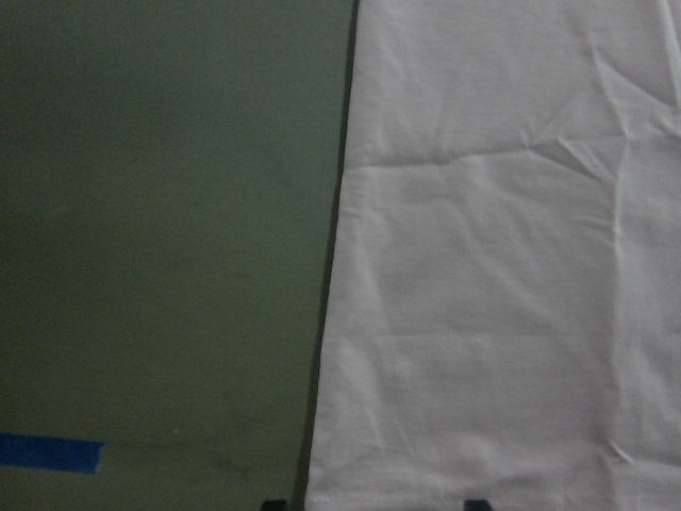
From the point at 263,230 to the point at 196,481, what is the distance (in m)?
0.086

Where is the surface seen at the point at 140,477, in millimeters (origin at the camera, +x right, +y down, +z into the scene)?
(-65, 71, 160)

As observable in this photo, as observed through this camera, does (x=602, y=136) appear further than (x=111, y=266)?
Yes

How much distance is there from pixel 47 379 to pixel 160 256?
5.3 centimetres

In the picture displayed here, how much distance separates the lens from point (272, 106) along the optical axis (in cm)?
17.5

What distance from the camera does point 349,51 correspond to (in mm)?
180

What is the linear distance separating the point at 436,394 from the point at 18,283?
0.145 metres

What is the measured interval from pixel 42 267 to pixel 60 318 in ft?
0.059

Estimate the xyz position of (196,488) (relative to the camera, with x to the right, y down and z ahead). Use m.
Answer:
(-0.047, 0.075, 0.162)

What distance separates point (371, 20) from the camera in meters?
0.181

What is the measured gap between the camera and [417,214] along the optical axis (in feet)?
0.582

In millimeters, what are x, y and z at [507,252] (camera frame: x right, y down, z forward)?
(60, -2, 179)

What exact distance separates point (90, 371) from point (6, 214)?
5.9 cm

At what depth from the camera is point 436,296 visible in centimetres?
17.6

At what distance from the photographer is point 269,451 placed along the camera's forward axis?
0.165 meters

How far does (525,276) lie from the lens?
179 mm

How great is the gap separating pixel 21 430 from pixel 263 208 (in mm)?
106

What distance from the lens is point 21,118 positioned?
0.542 feet

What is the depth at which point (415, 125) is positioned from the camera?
180 millimetres
